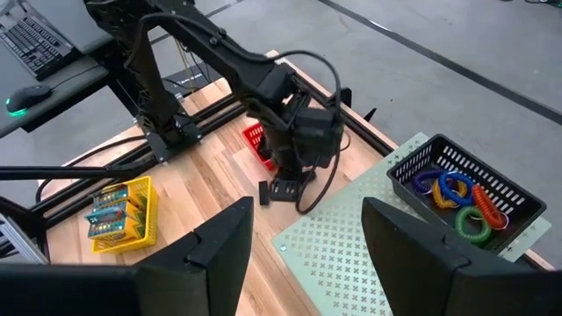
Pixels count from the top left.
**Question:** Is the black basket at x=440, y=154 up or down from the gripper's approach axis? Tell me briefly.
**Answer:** Move down.

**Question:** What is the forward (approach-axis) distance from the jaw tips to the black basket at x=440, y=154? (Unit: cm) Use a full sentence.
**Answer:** The approach-axis offset between the TCP and the black basket at x=440, y=154 is 31.6cm.

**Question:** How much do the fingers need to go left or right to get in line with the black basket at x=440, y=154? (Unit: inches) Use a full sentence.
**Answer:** The lateral offset of the black basket at x=440, y=154 from the gripper fingertips is 9.2in right.

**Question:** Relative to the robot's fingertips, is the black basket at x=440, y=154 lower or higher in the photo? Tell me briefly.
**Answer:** The black basket at x=440, y=154 is higher in the photo.

